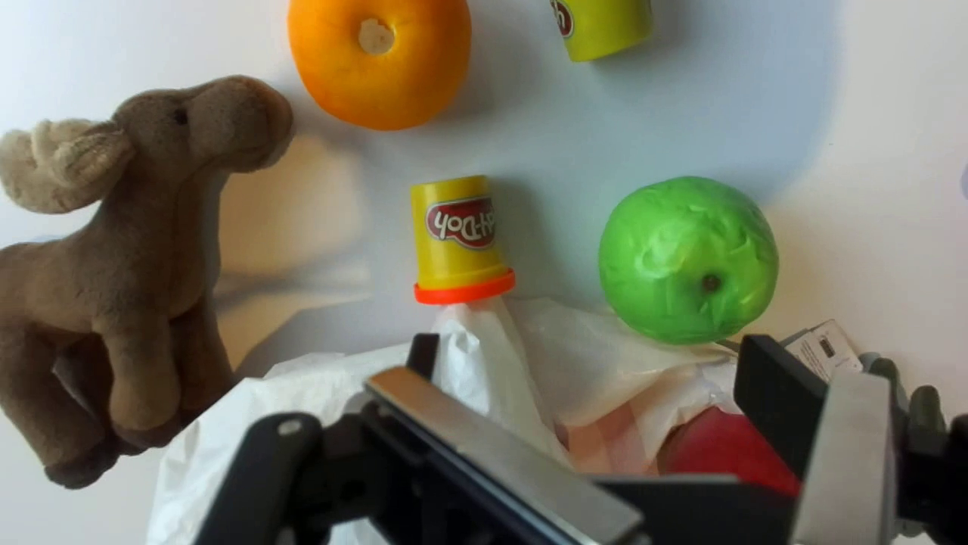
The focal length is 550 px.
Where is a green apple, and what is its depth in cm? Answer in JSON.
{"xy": [688, 260], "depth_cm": 22.1}
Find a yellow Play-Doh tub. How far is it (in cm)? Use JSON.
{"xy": [457, 235], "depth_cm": 25.1}
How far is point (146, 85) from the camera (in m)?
0.28
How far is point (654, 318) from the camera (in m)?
0.23
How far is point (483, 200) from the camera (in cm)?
25.9
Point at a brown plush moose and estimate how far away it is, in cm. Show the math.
Pixel: (144, 250)
Opposite edges: (146, 91), (146, 449)
Apparent size = 449 − 91 = 358 px
Physical size ≈ 17.5 cm
Distance = focal length × physical size ÷ apparent size = 550 × 17.5 ÷ 358 = 26.9 cm
